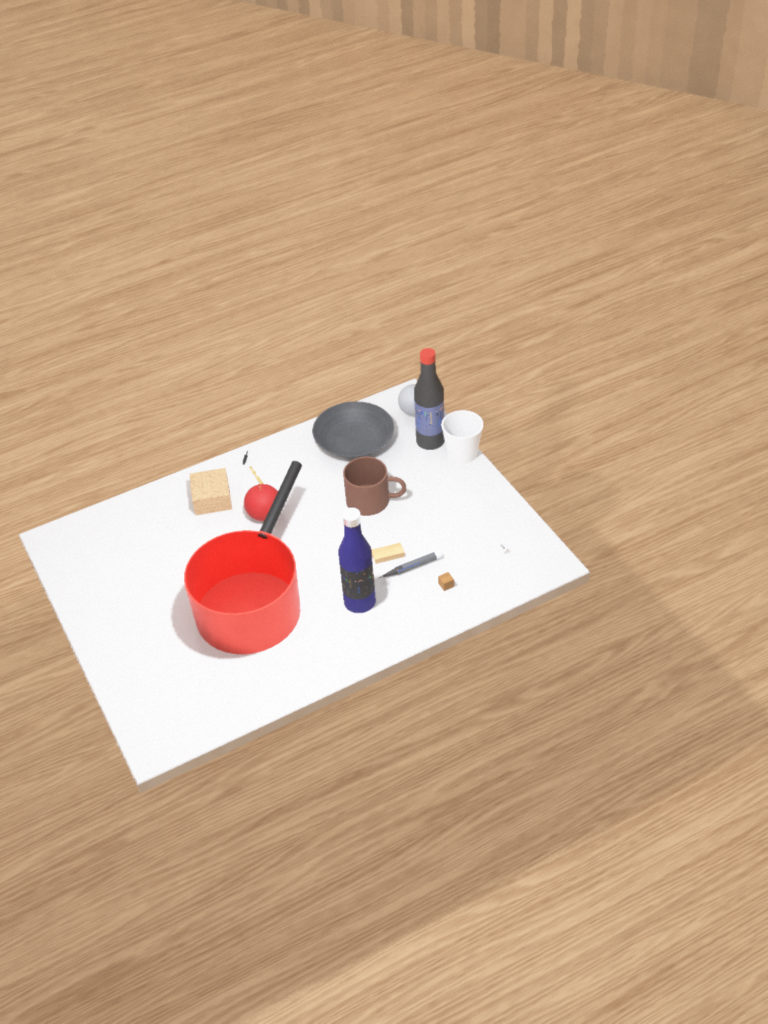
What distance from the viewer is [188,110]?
5.173m

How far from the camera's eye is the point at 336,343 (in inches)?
159.81

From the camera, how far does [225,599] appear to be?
2.339 metres

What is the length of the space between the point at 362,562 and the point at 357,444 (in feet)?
1.529

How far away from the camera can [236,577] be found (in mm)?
2375

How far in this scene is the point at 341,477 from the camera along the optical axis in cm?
255.5

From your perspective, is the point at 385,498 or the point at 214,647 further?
the point at 385,498

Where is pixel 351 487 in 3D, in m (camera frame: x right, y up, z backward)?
(-0.063, 0.047, -2.432)

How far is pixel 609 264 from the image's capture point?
4.285 m

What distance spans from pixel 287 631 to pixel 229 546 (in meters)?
0.197

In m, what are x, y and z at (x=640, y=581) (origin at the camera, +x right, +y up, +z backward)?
(0.671, -0.182, -3.302)

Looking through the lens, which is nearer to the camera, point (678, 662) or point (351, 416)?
point (351, 416)

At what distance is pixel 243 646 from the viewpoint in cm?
223.4

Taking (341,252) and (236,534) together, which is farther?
(341,252)

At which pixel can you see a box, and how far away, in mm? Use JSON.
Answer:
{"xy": [210, 491], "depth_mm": 2484}

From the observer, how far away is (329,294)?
4245mm

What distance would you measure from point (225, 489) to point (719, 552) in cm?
149.5

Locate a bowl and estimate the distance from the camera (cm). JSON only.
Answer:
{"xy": [353, 429], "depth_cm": 264.7}

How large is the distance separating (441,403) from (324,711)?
3.029 feet
